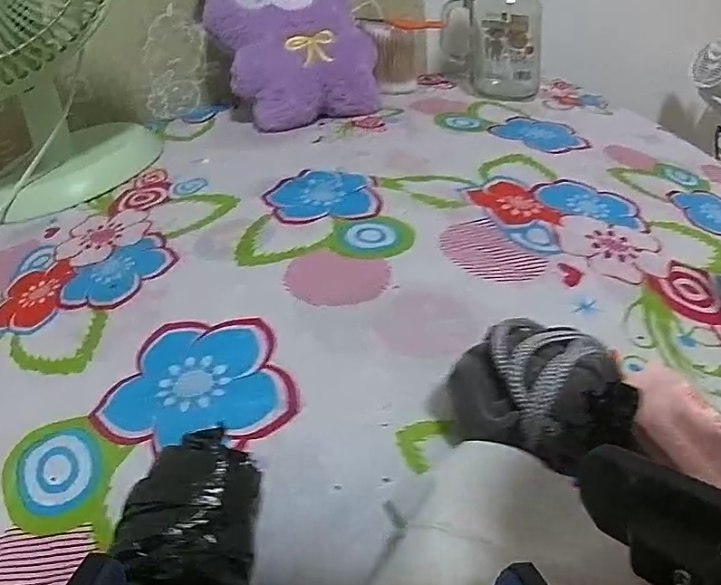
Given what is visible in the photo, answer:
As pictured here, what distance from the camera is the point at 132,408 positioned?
8.40 inches

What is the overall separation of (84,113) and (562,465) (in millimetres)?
570

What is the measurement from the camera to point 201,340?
0.819ft

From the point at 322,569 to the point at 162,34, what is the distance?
0.55m

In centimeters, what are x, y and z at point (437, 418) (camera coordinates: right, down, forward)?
(2.9, 4.7, 20.4)

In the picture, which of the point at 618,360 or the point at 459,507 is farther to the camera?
the point at 618,360

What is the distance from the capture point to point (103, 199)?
0.40 meters

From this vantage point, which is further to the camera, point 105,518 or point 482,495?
point 105,518

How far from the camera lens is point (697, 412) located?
187 mm

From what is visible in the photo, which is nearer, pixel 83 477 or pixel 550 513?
pixel 550 513

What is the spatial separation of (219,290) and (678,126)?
35.62 inches

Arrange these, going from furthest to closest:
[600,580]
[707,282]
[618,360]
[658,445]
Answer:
1. [707,282]
2. [618,360]
3. [658,445]
4. [600,580]

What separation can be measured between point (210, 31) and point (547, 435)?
0.48 m

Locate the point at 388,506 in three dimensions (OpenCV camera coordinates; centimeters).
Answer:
(1.0, 7.0, 17.3)

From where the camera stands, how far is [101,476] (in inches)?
7.28

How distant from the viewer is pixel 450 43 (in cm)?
57.4

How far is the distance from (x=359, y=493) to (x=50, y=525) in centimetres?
11.4

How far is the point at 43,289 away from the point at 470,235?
0.25m

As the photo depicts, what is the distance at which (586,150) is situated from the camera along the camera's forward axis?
1.430 feet

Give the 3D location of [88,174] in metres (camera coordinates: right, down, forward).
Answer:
(-0.216, -0.105, 0.411)

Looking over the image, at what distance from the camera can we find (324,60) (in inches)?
18.51

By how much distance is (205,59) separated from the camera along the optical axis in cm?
55.6

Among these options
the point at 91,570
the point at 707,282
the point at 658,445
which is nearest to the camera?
the point at 91,570
